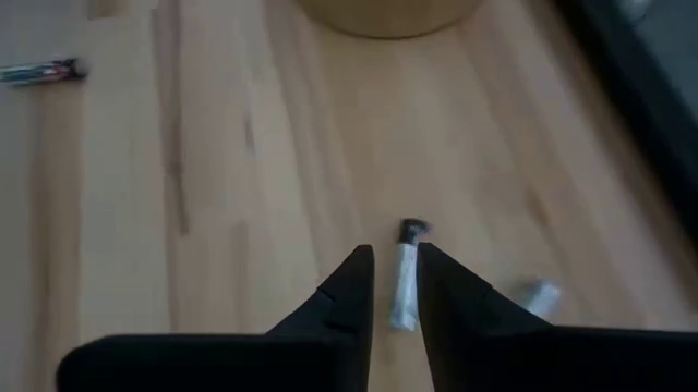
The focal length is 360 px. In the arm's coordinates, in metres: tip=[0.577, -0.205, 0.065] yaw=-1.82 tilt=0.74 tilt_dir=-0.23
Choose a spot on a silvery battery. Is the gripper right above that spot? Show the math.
Silvery battery: pixel (406, 285)
Going straight down, the gripper lands at: (377, 286)
Error right in the image ≈ 0.013 m
Error up in the image ≈ -0.001 m
Image right, in the arm's axes = (cos(yaw), sin(yaw)) = (cos(-1.82), sin(-1.82)) = (-0.247, -0.969)
Image up, in the arm's axes = (-sin(yaw), cos(yaw)) = (0.969, -0.247)
Move = error right × image right + error up × image up = 0.013 × (-0.247, -0.969) + (-0.001) × (0.969, -0.247) = (-0.004, -0.012) m
Target = tip + move = (0.577, -0.205) + (-0.004, -0.012) = (0.573, -0.217) m
Distance to move = √((-0.004)² + (-0.012)²) = 0.013 m
Lined up (within 0.02 m)? 0.013 < 0.02, so yes
